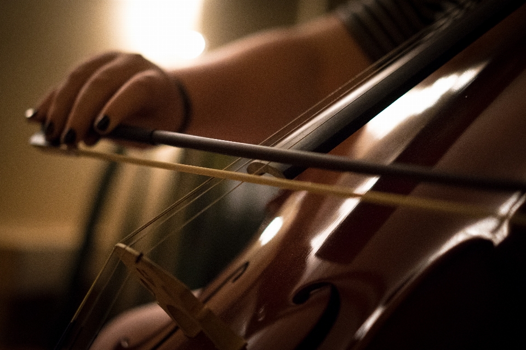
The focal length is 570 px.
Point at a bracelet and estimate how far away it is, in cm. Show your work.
Pixel: (184, 105)
Edge pixels: (179, 79), (186, 130)
Size in the image = sqrt((186 - 179)^2 + (130 - 79)^2) = 51 px
True size: about 5.5 cm
Distance from the camera = focal length * true size / size in the image = 570 * 5.5 / 51 = 61.5 cm
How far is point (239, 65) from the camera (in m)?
0.687
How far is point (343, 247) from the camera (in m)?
0.380
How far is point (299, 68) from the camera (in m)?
0.715
